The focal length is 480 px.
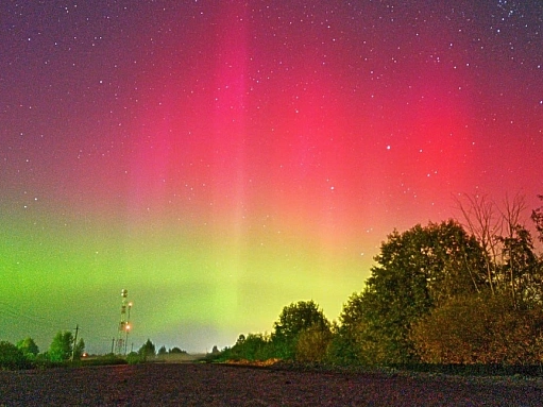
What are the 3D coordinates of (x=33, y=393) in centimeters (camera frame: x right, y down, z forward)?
(-397, 318, 814)

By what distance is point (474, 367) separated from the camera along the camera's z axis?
16731 millimetres

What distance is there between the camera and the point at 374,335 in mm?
26523

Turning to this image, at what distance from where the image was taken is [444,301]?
72.3ft

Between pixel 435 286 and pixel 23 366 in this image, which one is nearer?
pixel 435 286

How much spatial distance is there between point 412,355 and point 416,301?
9.60 feet

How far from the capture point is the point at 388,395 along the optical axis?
801 centimetres

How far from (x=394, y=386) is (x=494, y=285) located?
12828mm

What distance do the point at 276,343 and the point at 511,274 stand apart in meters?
43.0

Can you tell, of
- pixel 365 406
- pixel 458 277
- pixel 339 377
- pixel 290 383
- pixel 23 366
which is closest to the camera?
pixel 365 406

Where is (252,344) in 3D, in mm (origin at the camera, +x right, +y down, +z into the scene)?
(-2669, 20141, 68592)

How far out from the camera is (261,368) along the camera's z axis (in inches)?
948

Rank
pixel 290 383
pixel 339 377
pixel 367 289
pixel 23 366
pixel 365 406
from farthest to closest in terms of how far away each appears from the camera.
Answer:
1. pixel 23 366
2. pixel 367 289
3. pixel 339 377
4. pixel 290 383
5. pixel 365 406

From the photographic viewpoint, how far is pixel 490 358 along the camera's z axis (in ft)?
53.3

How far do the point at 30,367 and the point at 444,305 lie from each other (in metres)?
32.2

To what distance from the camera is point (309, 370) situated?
2105 centimetres

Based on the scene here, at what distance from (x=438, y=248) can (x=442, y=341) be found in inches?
350

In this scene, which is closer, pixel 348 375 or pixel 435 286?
pixel 348 375

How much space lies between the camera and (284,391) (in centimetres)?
880

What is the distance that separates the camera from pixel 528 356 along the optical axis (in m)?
15.0

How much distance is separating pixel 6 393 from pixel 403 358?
19.7 meters

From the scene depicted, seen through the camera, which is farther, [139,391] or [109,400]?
[139,391]

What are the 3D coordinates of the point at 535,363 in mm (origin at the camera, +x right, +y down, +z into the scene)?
(8207, 4996, 14749)
